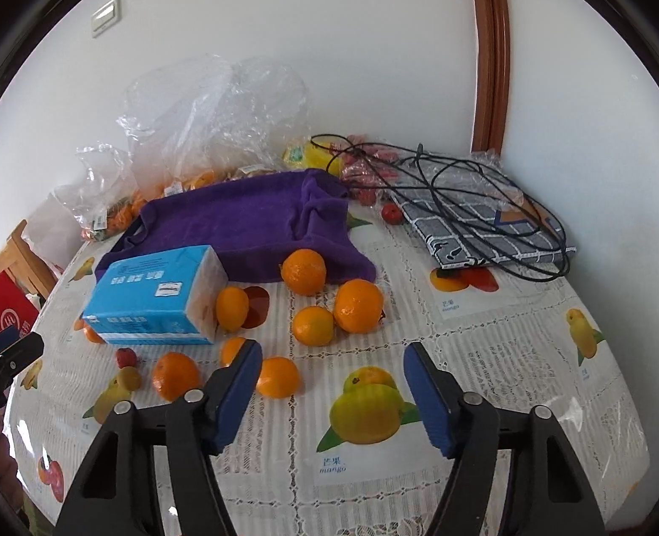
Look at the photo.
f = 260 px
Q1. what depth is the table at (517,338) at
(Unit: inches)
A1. I'd estimate 7.4 inches.

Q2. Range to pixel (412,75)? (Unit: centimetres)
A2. Approximately 40.3 centimetres.

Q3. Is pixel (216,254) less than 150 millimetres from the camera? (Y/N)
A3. N.

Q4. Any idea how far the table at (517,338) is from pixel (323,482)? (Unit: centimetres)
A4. Around 20.3 centimetres.

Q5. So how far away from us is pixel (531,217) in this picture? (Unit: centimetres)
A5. Its depth is about 30.7 centimetres.

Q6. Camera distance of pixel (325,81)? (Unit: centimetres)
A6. It's roughly 41.5 centimetres from the lens.

